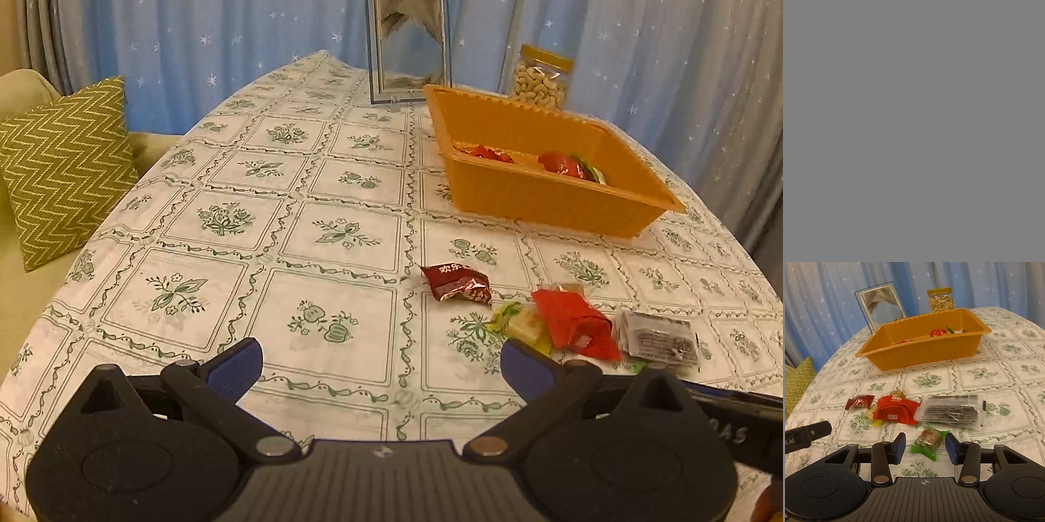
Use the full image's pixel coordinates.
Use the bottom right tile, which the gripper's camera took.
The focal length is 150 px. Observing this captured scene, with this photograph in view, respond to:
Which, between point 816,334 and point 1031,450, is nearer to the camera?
point 1031,450

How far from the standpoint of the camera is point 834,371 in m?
0.443

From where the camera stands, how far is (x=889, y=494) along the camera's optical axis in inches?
1.82

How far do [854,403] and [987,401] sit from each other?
0.708ft

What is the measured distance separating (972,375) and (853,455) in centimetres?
22.8

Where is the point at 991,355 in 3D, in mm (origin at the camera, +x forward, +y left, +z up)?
(281, -159, 79)

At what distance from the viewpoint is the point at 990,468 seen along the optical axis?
0.118 metres

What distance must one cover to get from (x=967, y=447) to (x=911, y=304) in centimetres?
87.6

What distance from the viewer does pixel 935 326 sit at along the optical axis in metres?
0.416

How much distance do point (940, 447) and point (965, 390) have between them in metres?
0.101

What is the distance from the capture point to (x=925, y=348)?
0.278 m

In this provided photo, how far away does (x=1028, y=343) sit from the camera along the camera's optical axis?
28.7cm

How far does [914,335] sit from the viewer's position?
437mm

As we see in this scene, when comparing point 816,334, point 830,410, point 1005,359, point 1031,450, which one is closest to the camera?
point 1031,450

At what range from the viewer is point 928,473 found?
5.58 inches

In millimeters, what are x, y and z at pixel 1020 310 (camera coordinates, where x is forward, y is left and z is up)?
(679, -661, 542)

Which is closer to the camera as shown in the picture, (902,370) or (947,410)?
(947,410)
